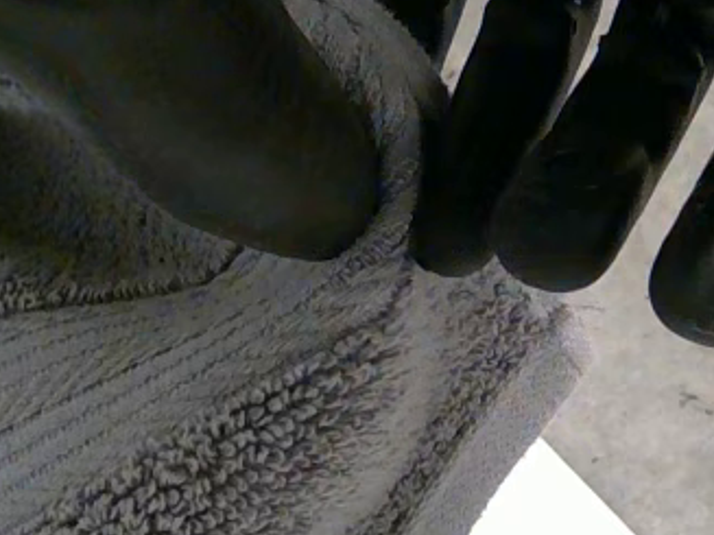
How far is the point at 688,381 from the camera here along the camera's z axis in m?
0.64

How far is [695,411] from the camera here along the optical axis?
0.64 m

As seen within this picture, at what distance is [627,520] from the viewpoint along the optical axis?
66.1cm

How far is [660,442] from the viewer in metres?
0.65

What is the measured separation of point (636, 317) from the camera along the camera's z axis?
65.2 cm
